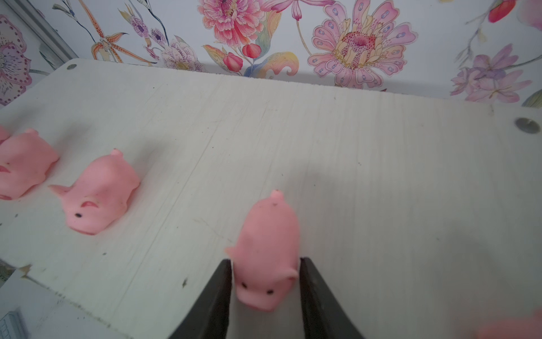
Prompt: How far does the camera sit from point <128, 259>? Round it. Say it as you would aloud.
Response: Eleven centimetres

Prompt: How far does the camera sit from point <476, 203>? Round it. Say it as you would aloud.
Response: Eleven centimetres

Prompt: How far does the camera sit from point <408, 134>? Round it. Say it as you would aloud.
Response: Fourteen centimetres

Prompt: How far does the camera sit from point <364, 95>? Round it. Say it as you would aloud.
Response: Sixteen centimetres

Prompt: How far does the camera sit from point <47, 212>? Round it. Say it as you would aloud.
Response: Thirteen centimetres

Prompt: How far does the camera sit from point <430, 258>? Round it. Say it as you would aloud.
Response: Ten centimetres

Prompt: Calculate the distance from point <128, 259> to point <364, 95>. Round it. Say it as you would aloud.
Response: Twenty centimetres

